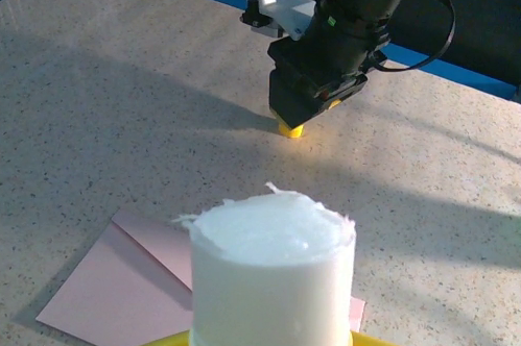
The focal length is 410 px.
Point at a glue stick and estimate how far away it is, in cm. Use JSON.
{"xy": [275, 254], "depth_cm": 5.4}
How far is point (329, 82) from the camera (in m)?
0.34
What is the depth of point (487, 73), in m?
0.62
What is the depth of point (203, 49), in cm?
53.0
